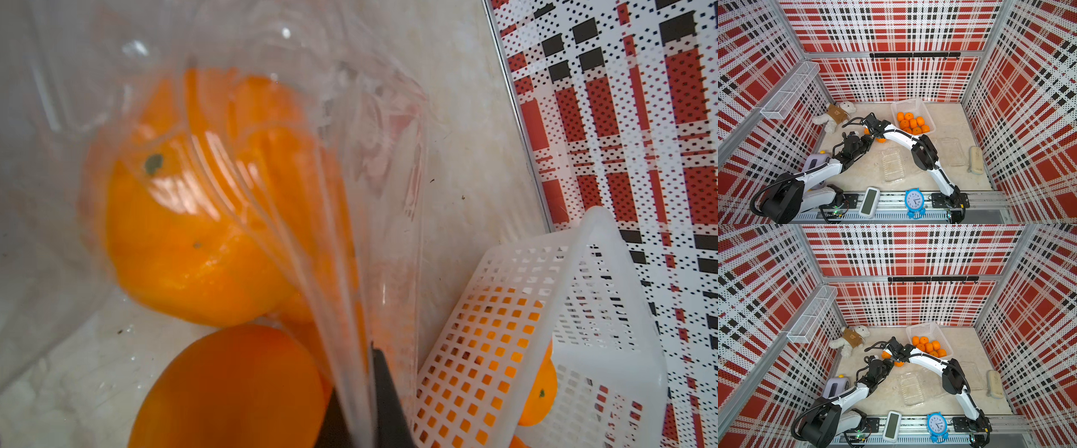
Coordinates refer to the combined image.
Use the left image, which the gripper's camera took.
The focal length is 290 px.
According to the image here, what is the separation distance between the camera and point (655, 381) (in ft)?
1.055

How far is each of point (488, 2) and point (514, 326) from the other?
0.349 meters

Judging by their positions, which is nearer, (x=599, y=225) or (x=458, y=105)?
(x=599, y=225)

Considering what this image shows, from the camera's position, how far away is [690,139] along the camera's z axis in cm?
29.8

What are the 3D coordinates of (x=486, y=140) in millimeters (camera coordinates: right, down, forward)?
(146, -90, 329)

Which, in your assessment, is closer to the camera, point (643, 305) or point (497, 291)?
point (497, 291)

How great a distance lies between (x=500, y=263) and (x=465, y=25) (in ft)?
0.786

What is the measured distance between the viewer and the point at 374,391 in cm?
7.7

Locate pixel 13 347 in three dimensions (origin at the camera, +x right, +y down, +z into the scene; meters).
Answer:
(-0.164, 0.055, 0.134)

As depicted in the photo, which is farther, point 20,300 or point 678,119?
point 678,119

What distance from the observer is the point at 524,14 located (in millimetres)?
343

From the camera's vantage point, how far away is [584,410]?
1.115 feet

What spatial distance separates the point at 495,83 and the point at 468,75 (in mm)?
51

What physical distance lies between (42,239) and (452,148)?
1.015 ft

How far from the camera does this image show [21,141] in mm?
127

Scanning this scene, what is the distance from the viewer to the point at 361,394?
0.249 feet

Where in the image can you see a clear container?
(250,142)

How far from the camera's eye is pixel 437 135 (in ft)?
0.937
